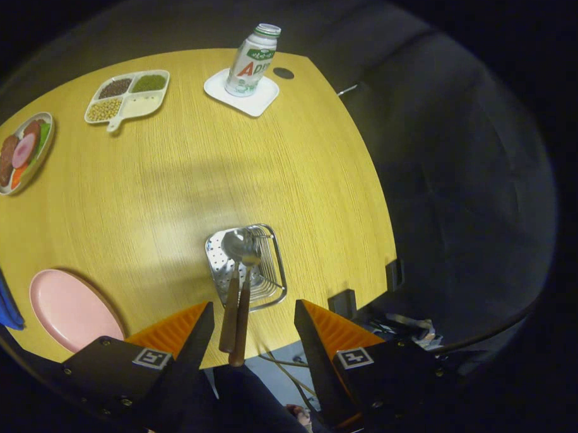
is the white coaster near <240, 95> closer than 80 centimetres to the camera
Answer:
Yep.
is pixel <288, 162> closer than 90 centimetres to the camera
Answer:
Yep.
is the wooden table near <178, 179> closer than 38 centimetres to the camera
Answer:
Yep.
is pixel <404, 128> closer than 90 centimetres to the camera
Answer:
Yep.
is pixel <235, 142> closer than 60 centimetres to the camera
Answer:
Yep.
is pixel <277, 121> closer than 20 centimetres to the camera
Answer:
Nope.
